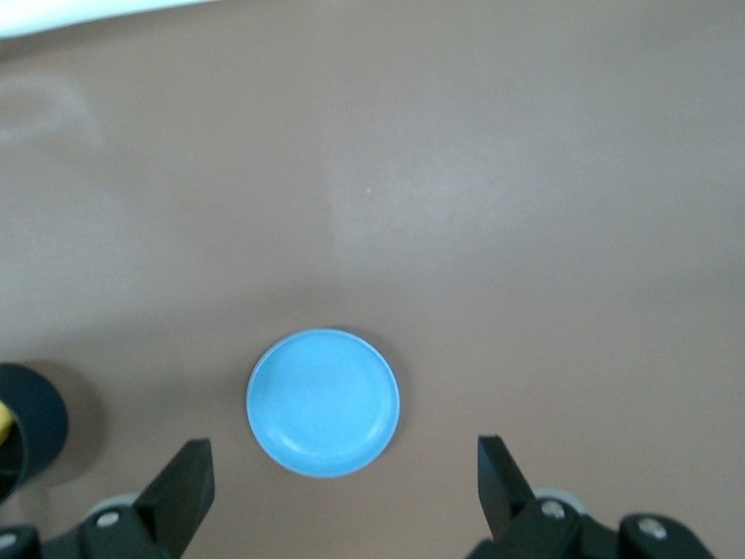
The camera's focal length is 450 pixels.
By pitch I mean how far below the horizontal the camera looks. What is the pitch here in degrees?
85

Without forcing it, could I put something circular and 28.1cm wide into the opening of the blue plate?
no

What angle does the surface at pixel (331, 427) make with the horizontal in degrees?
1

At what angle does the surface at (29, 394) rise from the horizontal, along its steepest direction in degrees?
87

